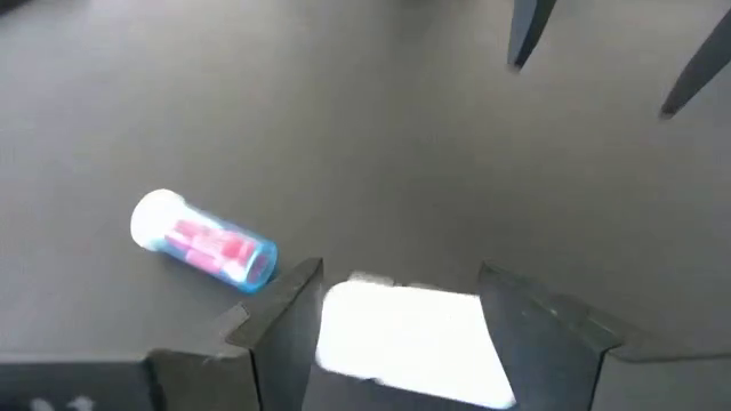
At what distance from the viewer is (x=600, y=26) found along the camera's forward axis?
11.30 inches

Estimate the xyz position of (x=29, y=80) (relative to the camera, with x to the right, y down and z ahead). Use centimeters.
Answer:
(-26.0, -9.8, 28.1)

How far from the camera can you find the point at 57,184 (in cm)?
21.0

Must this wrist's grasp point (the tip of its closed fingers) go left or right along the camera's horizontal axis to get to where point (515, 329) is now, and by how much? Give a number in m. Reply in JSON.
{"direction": "right", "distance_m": 0.023}

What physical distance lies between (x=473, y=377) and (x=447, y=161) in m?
0.12

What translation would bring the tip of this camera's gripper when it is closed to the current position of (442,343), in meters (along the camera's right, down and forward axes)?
(0.015, 0.027, 0.018)

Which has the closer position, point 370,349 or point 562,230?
point 370,349

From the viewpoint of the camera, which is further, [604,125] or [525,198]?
[604,125]

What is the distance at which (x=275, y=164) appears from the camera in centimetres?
21.1

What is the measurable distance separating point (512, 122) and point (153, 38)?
11.79 inches

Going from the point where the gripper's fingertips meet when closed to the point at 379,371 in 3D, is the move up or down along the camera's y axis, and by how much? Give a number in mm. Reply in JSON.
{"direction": "down", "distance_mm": 39}

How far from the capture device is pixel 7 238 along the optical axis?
18.7 cm

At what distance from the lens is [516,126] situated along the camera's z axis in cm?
22.0

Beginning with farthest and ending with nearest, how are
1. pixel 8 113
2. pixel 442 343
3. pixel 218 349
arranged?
pixel 8 113
pixel 442 343
pixel 218 349

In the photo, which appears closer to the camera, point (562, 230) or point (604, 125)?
point (562, 230)

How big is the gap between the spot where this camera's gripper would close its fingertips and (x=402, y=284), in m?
0.05

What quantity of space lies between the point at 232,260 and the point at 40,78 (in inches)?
10.46

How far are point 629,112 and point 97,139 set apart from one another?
0.33 metres

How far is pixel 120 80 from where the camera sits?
0.899ft

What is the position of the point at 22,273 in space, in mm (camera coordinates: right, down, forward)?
(-165, 31, 174)

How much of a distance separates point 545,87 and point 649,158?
0.254ft

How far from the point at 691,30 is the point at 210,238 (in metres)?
0.36

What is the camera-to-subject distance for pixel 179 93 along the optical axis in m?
0.26

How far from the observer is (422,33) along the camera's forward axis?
0.962 ft

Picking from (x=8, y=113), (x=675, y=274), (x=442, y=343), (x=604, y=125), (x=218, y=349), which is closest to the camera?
(x=218, y=349)

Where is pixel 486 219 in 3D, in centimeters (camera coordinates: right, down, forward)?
(5.7, 0.5, 18.0)

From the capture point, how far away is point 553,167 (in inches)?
7.82
